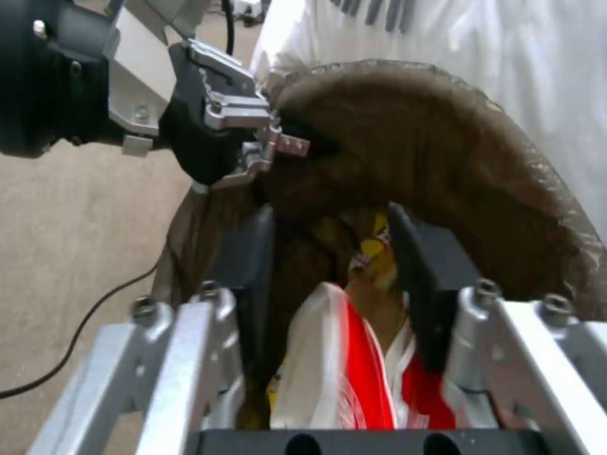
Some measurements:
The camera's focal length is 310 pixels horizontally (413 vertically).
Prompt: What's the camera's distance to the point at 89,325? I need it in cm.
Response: 67.2

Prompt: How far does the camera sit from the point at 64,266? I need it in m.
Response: 0.730

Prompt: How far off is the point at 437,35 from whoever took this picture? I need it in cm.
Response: 41.5

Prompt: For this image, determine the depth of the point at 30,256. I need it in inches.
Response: 29.5

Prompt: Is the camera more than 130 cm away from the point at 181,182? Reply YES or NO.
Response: NO.

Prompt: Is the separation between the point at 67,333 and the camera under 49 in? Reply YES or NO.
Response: YES.

